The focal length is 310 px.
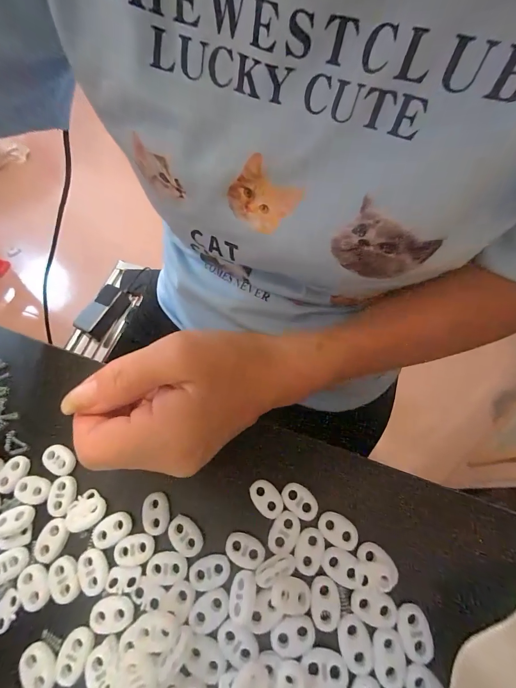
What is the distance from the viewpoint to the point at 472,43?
0.418 feet

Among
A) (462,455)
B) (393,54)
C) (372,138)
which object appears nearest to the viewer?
(393,54)

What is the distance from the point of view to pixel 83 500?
0.623ft

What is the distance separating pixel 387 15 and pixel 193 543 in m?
0.28

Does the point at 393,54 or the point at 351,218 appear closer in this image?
the point at 393,54

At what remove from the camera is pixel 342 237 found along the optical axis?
0.19 metres

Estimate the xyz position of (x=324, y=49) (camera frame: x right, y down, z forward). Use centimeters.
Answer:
(3.3, -14.4, 15.0)

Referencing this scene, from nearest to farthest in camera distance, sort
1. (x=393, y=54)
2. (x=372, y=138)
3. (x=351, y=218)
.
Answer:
(x=393, y=54), (x=372, y=138), (x=351, y=218)

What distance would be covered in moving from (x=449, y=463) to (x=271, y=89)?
1.03m

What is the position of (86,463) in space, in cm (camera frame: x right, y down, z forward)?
(-8.1, 5.6, 14.5)

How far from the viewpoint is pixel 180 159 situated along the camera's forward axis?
0.20m

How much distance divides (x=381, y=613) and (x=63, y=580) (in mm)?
173

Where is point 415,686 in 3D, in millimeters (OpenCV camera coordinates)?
(74, 161, 144)

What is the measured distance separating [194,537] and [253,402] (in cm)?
8.6

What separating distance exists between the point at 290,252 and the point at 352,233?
0.05 m

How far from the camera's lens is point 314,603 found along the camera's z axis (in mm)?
161

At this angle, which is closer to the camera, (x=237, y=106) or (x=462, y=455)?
(x=237, y=106)

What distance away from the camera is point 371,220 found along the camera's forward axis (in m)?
0.18

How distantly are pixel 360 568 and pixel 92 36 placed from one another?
0.32 m

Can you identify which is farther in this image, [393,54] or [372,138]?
[372,138]

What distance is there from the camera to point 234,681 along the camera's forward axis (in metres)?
0.14

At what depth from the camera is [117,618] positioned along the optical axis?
163mm

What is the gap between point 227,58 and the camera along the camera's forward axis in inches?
6.48
